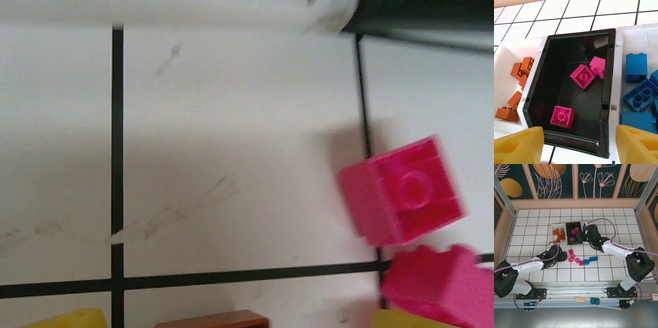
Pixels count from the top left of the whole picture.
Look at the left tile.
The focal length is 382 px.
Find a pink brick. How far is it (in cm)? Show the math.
Position in the image: (403, 191)
Endpoints: (351, 216), (449, 177)
Span in the image = sqrt((449 - 351)**2 + (216 - 177)**2) = 105 px
True span ~ 3.8 cm
Distance from the camera = focal length * true span / span in the image = 382 * 3.8 / 105 = 13.8 cm
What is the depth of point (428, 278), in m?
0.130
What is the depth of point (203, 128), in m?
0.138
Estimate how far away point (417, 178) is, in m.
0.136
